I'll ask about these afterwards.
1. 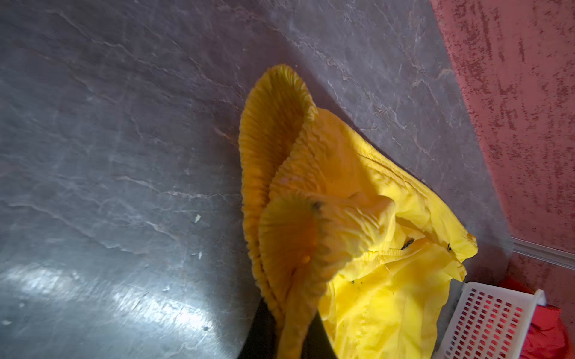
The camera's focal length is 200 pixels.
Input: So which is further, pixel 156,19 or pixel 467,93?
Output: pixel 467,93
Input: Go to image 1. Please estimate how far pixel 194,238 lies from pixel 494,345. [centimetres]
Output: 55.5 cm
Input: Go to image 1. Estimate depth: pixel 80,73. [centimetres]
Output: 11.6 cm
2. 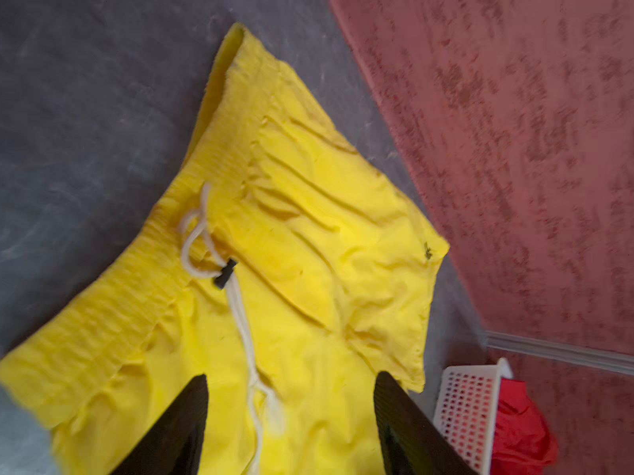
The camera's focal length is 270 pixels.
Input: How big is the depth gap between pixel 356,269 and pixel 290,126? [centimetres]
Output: 10.4 cm
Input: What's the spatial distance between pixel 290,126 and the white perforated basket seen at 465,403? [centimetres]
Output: 56.3 cm
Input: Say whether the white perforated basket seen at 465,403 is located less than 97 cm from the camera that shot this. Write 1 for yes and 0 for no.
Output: 1
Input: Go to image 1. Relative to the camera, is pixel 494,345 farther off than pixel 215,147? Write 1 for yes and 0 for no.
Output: 1
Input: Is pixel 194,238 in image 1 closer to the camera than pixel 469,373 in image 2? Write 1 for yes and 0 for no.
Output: 1
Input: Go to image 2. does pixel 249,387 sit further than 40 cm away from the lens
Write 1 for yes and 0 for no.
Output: 0
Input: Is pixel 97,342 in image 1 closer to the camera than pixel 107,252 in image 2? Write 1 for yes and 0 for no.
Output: 1
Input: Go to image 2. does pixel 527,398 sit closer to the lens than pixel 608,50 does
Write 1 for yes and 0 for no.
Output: 0
